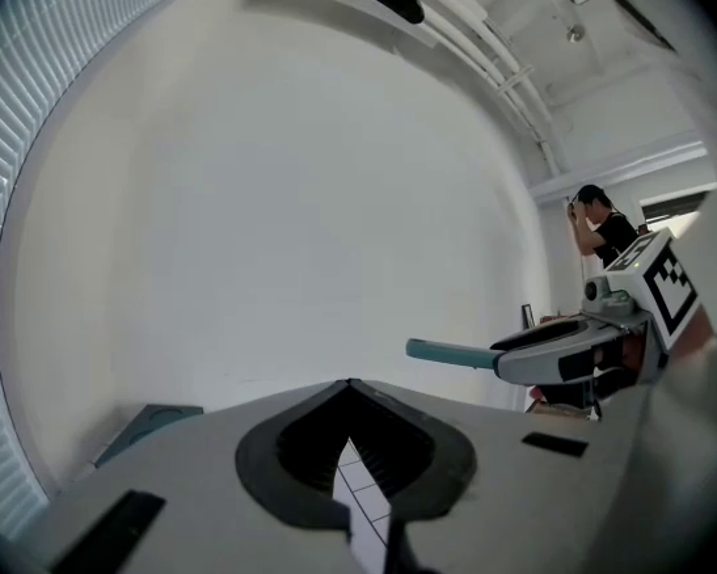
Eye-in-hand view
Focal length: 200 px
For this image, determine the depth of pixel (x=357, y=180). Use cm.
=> 57.7 centimeters
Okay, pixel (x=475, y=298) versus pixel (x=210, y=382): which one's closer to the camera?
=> Pixel (x=210, y=382)
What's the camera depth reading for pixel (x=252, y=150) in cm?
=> 43.3 centimeters
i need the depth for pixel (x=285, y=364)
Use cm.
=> 44.4 centimeters
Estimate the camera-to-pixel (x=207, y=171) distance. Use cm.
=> 37.8 centimeters
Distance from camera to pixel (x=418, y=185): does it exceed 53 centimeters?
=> Yes
